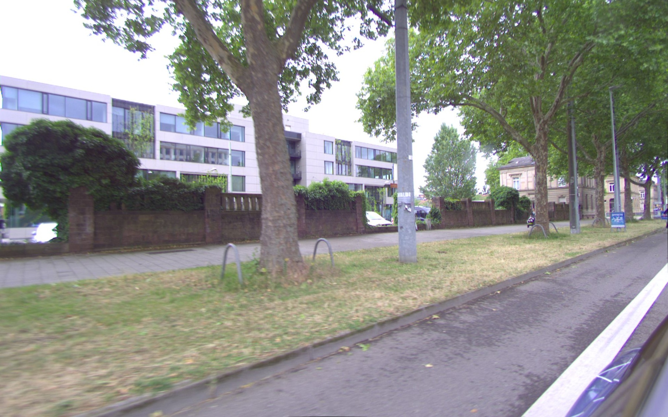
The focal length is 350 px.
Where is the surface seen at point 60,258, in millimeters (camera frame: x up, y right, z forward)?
(-1566, -8109, 10413)

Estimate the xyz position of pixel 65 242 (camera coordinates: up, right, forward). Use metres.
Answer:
(-1.23, -8.92, 11.69)

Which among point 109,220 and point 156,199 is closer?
point 109,220

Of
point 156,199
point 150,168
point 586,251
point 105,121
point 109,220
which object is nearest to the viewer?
point 586,251

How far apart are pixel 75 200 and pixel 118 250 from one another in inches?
84.2

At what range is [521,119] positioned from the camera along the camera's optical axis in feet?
75.9

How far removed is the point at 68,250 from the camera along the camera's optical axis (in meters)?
11.8

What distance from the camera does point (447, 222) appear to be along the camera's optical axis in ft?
91.8

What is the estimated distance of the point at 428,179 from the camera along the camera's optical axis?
56.8m

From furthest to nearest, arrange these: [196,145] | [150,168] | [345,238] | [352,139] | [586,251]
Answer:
[352,139]
[196,145]
[150,168]
[345,238]
[586,251]

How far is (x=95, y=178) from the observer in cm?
1232

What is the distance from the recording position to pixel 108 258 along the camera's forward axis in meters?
10.3

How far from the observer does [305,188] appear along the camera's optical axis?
60.4ft

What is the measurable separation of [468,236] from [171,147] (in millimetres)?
42978

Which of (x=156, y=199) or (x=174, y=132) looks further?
(x=174, y=132)

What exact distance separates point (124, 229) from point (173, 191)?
2316 millimetres

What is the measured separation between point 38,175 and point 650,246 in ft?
71.0

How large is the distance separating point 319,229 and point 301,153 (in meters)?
44.9

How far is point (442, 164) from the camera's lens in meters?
52.3

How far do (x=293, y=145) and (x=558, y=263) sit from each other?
58723mm

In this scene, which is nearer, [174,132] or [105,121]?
[105,121]

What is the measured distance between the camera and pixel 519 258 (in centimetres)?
890

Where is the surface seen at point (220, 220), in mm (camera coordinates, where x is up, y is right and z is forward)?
(-665, -4861, 15383)
